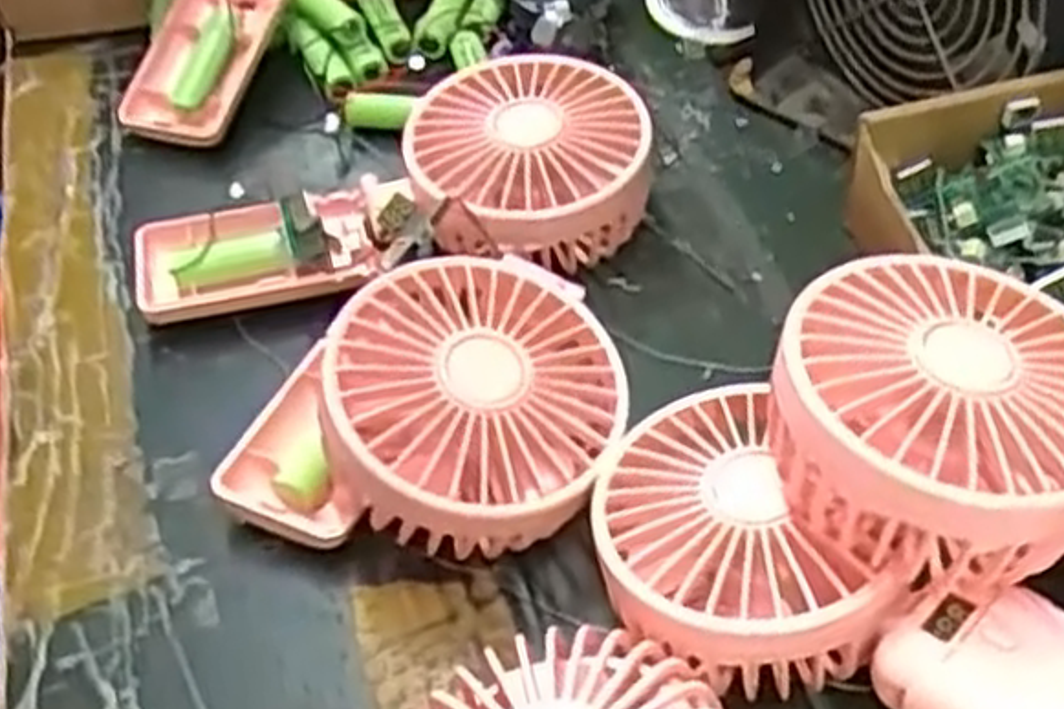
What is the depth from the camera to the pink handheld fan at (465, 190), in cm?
44.8
